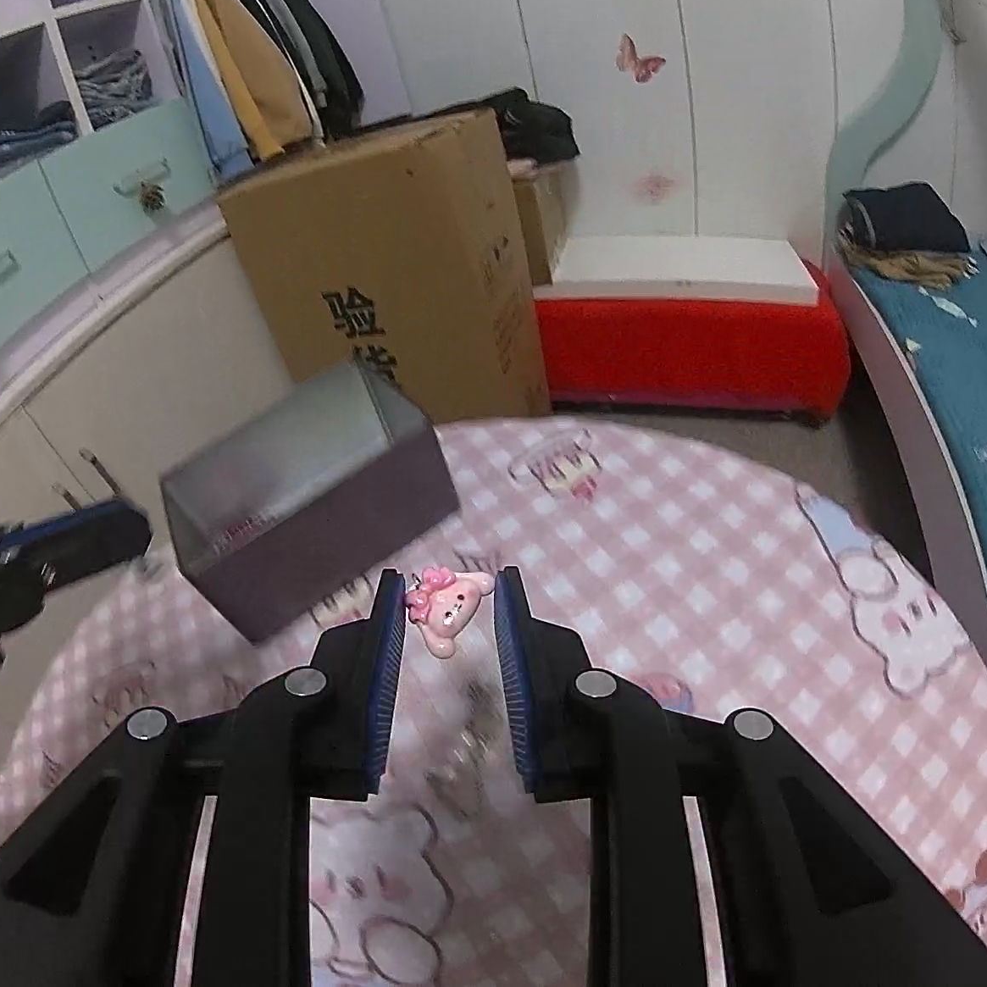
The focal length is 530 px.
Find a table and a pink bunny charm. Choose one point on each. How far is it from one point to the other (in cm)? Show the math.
Table: at (704, 564), depth ≈ 22.8 cm
Pink bunny charm: at (450, 619), depth ≈ 11.9 cm
Gap across the image ≈ 12.3 cm
Depth gap = 22.8 - 11.9 = 10.9 cm
Total distance = √(gap across the image² + depth gap²) = √(12.3² + 10.9²) = 16.4 cm
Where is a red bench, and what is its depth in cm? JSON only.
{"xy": [687, 335], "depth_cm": 107.8}
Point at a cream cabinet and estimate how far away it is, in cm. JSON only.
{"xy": [94, 395], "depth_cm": 65.8}
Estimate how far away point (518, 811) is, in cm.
16.9
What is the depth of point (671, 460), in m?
0.281
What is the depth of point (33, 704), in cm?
24.3
